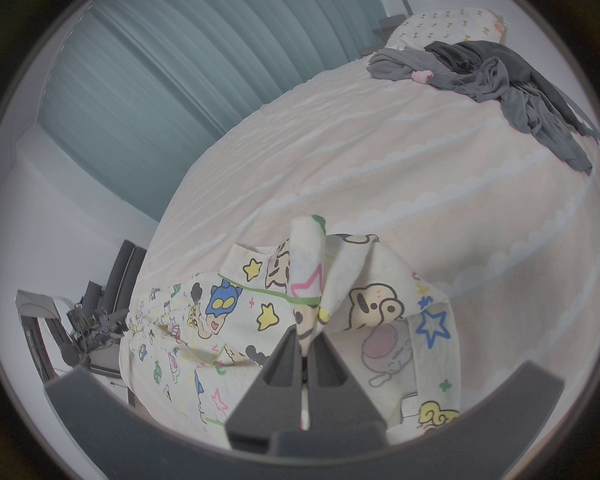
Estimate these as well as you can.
Question: What depth does the camera see point (305, 143) at?
A) 273 mm
B) 154 mm
C) 87 mm
Answer: A

Question: Estimate the depth separation of point (194, 238) relative to point (343, 199).
A) 165 mm
B) 539 mm
C) 977 mm
D) 298 mm
Answer: A

Question: So how far away from us is point (358, 95) in this picture?
A) 611 mm
B) 290 mm
C) 420 mm
D) 887 mm
Answer: B

Question: Let me know the depth of point (386, 114).
A) 357 mm
B) 205 mm
Answer: B

Question: Please report the distance between the lens and point (409, 148).
A) 285 mm
B) 154 mm
C) 83 mm
D) 530 mm
Answer: B

Question: Calculate the distance from point (409, 148) to point (380, 182).
A) 137 mm
B) 68 mm
C) 33 mm
Answer: B

Question: Compute the depth of point (380, 182) in camera coordinates.
A) 153 mm
B) 85 mm
C) 47 mm
D) 26 mm
Answer: A

